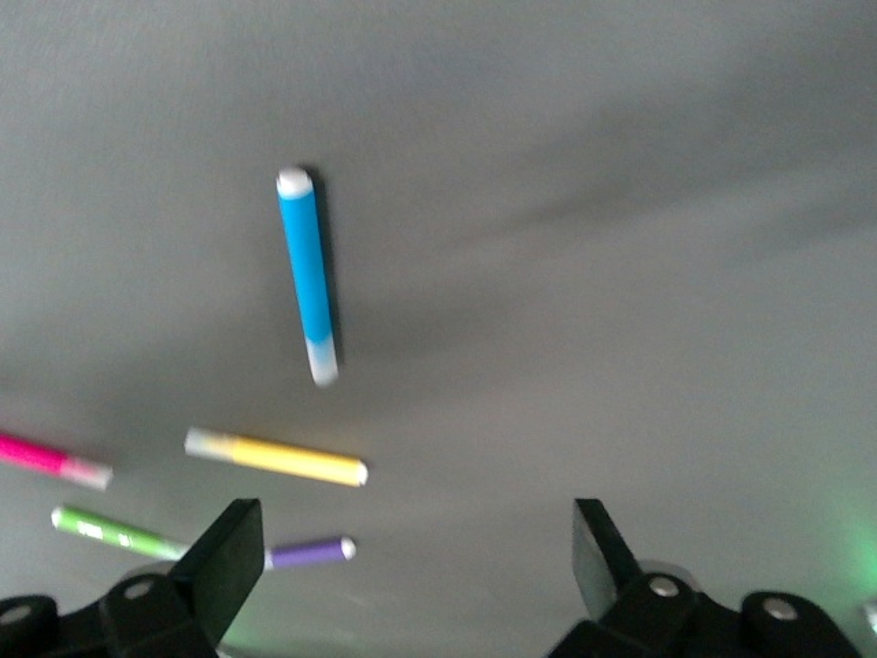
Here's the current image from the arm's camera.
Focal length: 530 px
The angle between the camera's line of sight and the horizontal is 45 deg.
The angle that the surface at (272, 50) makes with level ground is 0 deg.
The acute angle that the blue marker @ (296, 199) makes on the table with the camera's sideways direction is 88 deg.
